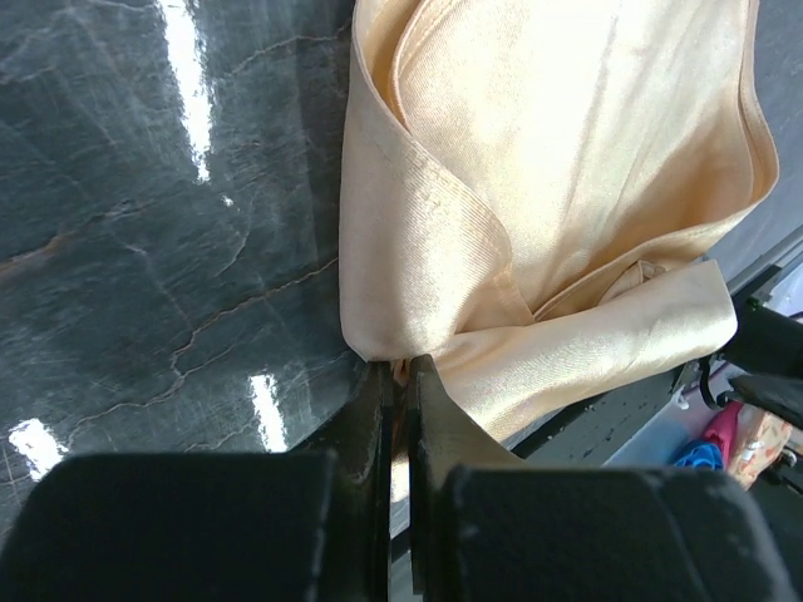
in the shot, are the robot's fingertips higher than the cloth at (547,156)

no

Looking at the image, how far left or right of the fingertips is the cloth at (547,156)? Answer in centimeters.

right: 4.7 centimeters

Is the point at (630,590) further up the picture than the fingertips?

no

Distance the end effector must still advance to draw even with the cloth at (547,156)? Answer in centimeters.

approximately 5.8 centimeters

